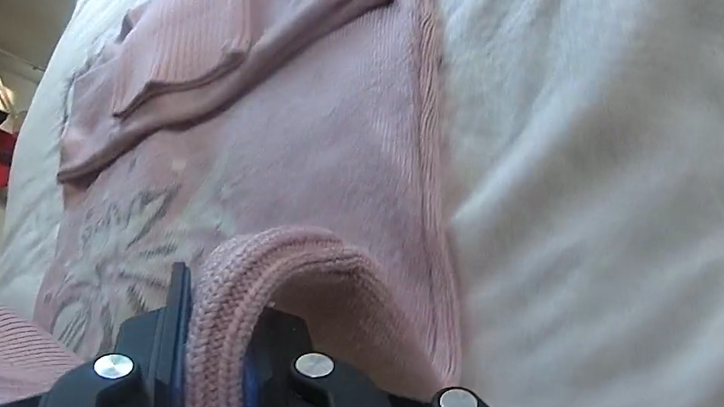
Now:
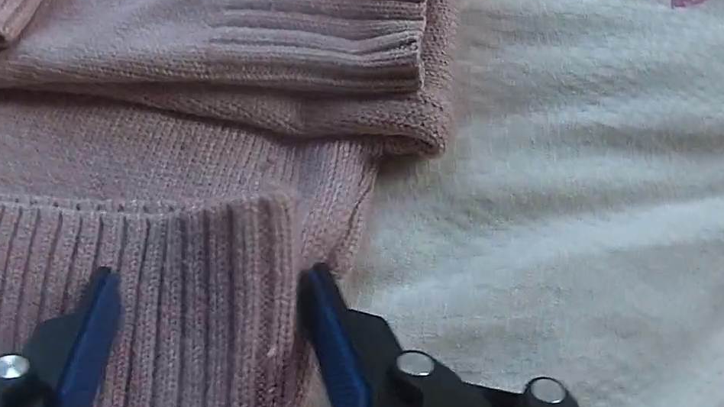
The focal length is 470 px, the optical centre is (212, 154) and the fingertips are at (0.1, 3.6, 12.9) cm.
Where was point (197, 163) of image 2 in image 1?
[355, 39]
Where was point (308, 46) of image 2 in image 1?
out of view
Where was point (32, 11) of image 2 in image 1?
[249, 34]
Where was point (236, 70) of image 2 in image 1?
out of view
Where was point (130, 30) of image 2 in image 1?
[297, 7]
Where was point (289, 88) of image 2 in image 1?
out of view
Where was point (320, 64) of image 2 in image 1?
out of view
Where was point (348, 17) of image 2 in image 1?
out of view
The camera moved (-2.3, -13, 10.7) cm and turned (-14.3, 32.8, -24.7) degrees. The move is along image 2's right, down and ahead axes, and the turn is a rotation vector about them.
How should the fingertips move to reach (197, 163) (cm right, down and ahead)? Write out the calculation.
Match in image 1: (355, 39)
Lens distortion: small
Corrected for the turn = (355, 39) rotated by (14.3, -32.8, 24.7) degrees = (151, -72)
Parallax in y = -72 − 163 = -235 px
Pixels from centre = -72 − 154 = -226 px
Depth = (focal length × move down − pixels from centre × move ahead) ÷ parallax = (470 × (-13) − (-226) × 10.7) ÷ (-235) = (-6110 − (-2418.2)) ÷ (-235) = -3691.8 ÷ (-235) = 15.7 cm
Right of the camera = (x − centre x) × depth ÷ focal length = (197 − 212) × 15.7 ÷ 470 = -0.5 cm
Down from the camera = (y − centre y) × depth ÷ focal length = (163 − 154) × 15.7 ÷ 470 = 0.3 cm
Offset = (right, down, depth) − fingertips = (-0.5, 0.3, 15.7) − (0.1, 3.6, 12.9) = (-0.6, -3.3, 2.8) cm
Between the fingers? no
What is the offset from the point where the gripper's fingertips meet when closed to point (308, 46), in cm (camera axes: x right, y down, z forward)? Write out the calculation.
Match in image 1: out of view, so can't triangulate
Estimated depth ≈ 14.5 cm
Right of the camera ≈ 3.0 cm
Down from the camera ≈ -3.5 cm
Offset = (right, down, depth) − fingertips = (3.0, -3.5, 14.5) − (0.1, 3.6, 12.9) = (2.9, -7.1, 1.6) cm
Between the fingers? no
